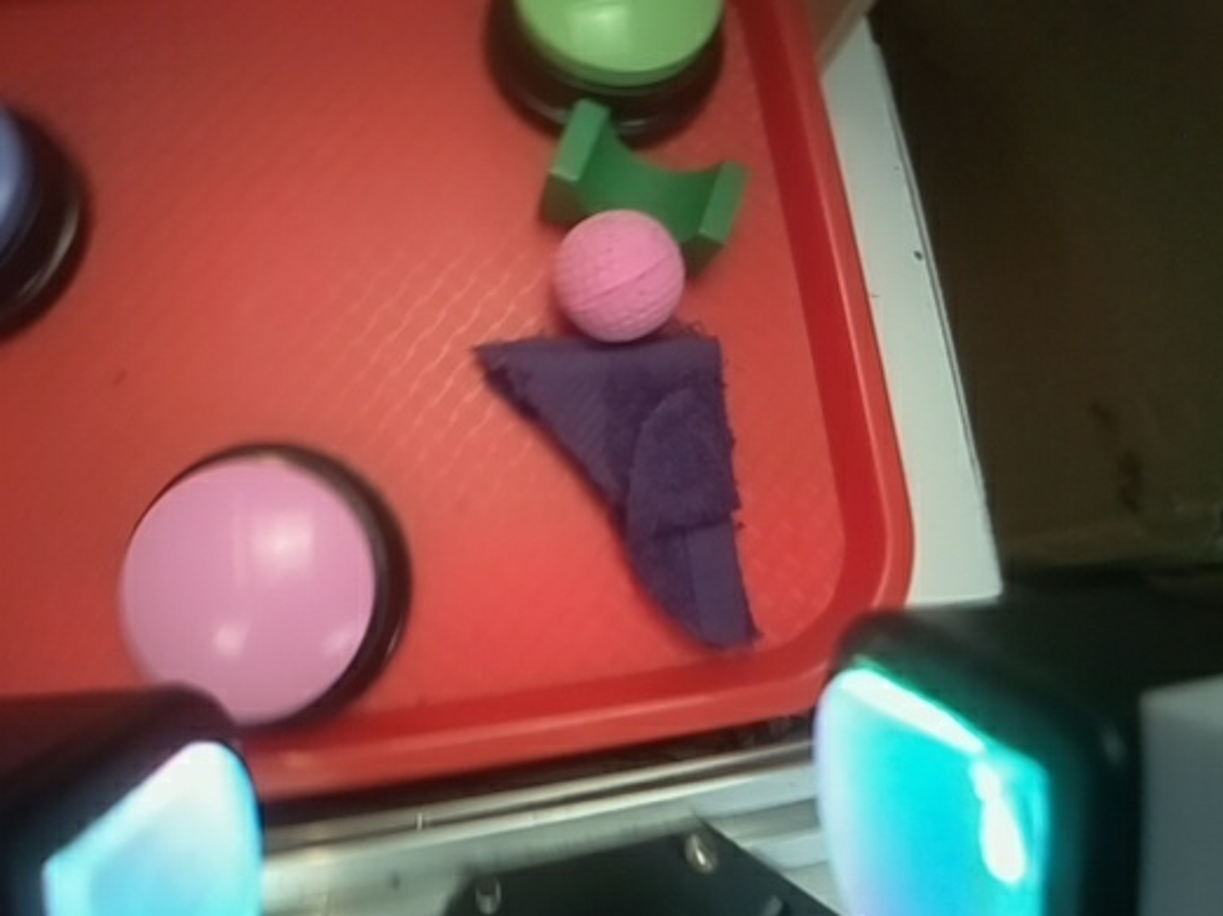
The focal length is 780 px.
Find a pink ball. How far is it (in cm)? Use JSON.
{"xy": [617, 282], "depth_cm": 23.7}
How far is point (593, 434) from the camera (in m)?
0.246
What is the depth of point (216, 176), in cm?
26.6
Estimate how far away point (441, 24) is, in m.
0.284
